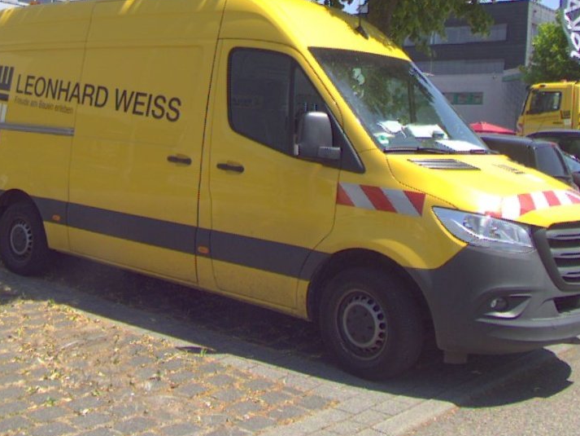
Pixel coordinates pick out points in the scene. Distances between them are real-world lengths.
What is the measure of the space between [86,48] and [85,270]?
2144 millimetres

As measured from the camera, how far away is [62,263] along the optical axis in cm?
805

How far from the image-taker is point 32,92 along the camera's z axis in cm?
736

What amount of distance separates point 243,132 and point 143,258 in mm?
1402

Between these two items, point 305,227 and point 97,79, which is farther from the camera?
point 97,79

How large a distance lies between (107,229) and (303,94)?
2.09 meters

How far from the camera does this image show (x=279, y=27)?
5.85 m

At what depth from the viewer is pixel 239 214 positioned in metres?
5.98

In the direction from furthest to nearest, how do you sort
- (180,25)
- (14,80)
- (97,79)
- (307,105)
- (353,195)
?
1. (14,80)
2. (97,79)
3. (180,25)
4. (307,105)
5. (353,195)

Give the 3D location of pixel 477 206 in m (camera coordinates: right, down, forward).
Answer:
(1.07, -0.08, 5.25)

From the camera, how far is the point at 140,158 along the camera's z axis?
6.53 meters

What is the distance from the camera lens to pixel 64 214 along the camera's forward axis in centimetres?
708

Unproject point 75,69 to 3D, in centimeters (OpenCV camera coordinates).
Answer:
(-190, -127, 705)

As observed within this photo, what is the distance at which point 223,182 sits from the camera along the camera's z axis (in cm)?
607

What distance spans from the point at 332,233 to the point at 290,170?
513 mm

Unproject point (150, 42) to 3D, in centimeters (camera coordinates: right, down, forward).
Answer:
(-112, -138, 654)

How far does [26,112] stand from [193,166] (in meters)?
2.18

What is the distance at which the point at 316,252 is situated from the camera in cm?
560

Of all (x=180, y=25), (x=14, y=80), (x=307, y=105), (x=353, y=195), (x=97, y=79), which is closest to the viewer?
(x=353, y=195)

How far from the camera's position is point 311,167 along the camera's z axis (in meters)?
5.65

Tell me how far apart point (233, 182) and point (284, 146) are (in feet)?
1.52

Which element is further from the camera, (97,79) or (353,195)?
(97,79)

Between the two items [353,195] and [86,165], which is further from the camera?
[86,165]
